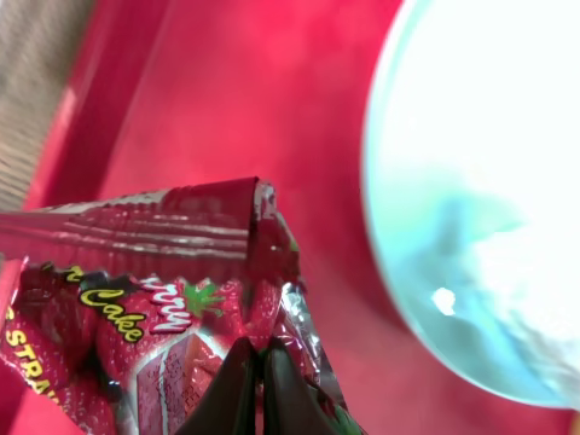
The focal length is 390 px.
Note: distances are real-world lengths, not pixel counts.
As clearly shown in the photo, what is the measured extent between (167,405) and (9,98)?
0.10m

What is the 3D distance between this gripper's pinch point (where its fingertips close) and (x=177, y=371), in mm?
27

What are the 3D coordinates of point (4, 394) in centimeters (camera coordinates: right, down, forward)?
(-9.3, 5.7, 11.9)

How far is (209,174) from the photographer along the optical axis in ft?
0.42

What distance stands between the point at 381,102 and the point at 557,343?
0.10 meters

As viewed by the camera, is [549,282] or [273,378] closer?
[273,378]

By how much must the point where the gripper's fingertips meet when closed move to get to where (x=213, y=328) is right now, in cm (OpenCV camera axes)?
(-1.3, -0.5, 0.8)

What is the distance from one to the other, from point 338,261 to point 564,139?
9.8cm

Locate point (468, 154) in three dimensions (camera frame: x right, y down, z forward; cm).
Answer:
(6.4, -2.3, 14.6)

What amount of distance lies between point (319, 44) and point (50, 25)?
0.276 feet

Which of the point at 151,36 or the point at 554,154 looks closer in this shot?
the point at 151,36

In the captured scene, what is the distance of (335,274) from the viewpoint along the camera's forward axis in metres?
0.14

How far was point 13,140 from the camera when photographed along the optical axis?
4.56 inches

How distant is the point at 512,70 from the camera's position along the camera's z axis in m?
0.14

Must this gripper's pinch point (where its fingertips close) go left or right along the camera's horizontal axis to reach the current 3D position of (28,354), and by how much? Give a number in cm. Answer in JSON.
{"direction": "left", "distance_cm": 5.7}

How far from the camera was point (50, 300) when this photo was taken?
9.6cm

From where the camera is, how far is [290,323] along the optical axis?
93 millimetres

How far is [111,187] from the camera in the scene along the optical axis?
4.82 inches

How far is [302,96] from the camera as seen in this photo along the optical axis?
132mm

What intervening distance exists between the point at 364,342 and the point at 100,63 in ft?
0.43

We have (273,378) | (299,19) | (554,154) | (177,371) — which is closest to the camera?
(273,378)

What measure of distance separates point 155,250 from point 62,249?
0.02 metres

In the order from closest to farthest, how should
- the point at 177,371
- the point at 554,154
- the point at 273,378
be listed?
the point at 273,378, the point at 177,371, the point at 554,154

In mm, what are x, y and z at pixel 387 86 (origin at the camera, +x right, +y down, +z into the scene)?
(31, -42, 127)

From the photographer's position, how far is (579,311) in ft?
0.42

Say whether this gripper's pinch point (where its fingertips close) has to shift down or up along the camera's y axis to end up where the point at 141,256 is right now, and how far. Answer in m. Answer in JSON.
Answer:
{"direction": "up", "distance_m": 0.026}

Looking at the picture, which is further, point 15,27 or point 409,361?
point 409,361
